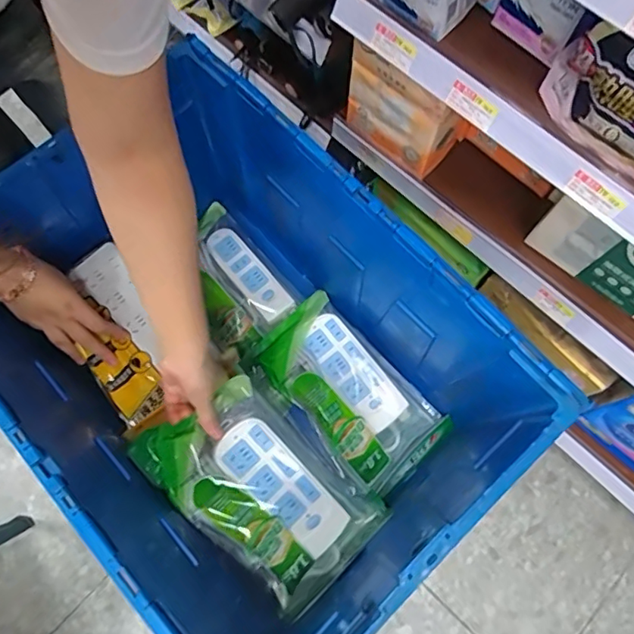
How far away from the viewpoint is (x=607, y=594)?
42.36 inches

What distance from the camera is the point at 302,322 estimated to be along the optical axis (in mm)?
767

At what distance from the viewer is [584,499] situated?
113.6cm

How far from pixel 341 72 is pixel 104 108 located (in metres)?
0.652

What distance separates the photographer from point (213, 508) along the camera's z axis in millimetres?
608

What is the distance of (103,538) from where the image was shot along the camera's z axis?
17.92 inches

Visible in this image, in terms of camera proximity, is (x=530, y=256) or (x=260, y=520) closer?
(x=260, y=520)

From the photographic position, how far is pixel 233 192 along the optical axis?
80.7cm

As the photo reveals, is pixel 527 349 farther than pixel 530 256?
No

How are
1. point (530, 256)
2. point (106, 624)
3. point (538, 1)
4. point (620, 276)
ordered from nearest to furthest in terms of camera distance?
point (538, 1) < point (620, 276) < point (530, 256) < point (106, 624)

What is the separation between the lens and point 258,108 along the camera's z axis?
580 millimetres

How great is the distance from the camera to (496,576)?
1.103 metres

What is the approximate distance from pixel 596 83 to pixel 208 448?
556 mm

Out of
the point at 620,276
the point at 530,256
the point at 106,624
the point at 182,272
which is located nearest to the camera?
the point at 182,272

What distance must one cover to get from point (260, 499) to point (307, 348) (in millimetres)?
224

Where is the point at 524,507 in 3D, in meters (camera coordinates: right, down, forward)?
(0.448, 0.412, 1.132)

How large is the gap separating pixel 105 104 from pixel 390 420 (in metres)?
0.525

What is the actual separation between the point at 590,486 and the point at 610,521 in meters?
0.075

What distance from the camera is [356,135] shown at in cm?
85.6

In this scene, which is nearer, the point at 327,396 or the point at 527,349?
the point at 527,349

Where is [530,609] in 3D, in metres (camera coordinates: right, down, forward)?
(0.438, 0.600, 1.078)

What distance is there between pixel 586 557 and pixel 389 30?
1.080 metres

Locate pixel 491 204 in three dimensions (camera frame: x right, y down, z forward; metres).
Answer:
(0.283, -0.181, 0.847)
